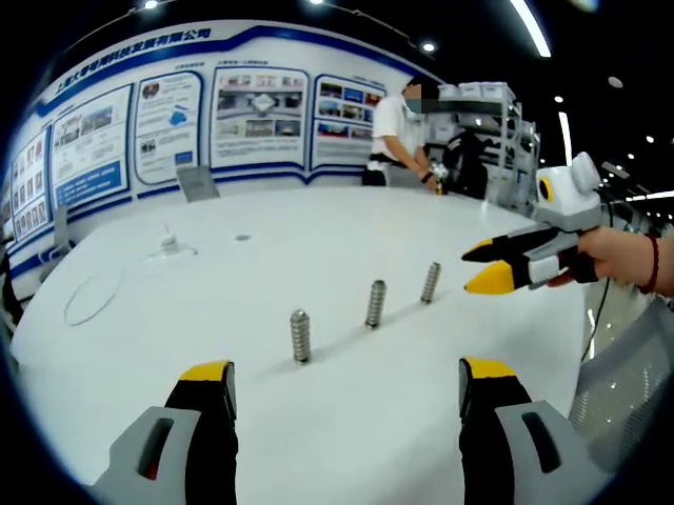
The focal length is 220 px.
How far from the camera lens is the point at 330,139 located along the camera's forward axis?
215.8 centimetres

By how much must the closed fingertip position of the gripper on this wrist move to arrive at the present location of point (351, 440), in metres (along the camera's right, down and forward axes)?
(0.002, 0.075, 0.008)

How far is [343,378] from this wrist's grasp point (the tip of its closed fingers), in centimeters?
7.9

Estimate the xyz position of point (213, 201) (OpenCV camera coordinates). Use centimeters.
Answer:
(-55.2, -24.1, 81.2)

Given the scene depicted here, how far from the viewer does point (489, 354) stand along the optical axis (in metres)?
0.197

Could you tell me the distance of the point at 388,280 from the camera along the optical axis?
1.106ft

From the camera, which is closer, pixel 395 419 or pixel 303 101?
pixel 395 419

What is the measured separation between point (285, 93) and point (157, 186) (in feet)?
4.920

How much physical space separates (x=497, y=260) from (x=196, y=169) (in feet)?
5.401

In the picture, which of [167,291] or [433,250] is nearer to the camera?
[167,291]

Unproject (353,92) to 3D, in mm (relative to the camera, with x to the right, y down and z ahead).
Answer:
(113, -1873, 2007)

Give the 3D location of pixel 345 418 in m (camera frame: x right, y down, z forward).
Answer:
(0.002, 0.125, 0.142)

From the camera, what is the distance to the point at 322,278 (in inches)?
13.02

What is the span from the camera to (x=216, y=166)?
1687 mm

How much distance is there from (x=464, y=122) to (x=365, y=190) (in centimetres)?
294.9

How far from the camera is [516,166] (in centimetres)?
204.8

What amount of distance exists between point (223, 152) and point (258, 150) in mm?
340

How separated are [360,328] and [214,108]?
217.3 cm

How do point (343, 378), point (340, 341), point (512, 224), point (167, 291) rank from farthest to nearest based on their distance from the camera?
point (512, 224) > point (167, 291) > point (340, 341) > point (343, 378)

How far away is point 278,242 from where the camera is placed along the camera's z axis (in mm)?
447

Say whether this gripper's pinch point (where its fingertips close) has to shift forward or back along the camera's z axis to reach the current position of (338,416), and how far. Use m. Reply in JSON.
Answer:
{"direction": "forward", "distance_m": 0.028}

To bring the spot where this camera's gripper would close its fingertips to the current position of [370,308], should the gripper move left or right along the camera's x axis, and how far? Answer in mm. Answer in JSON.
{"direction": "right", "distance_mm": 25}

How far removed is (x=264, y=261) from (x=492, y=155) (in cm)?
237.9

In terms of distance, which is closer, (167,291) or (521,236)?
(521,236)

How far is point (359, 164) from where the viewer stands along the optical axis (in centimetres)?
249.7

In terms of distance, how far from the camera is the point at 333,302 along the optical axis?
0.916 ft

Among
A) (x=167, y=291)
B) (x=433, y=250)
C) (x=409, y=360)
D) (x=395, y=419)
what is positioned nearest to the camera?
(x=395, y=419)
